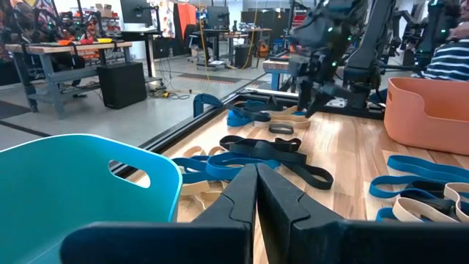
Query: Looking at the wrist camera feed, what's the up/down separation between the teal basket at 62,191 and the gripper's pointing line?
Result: 9.6 centimetres down
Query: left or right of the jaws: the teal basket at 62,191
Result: left
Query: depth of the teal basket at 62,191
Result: about 26.5 centimetres
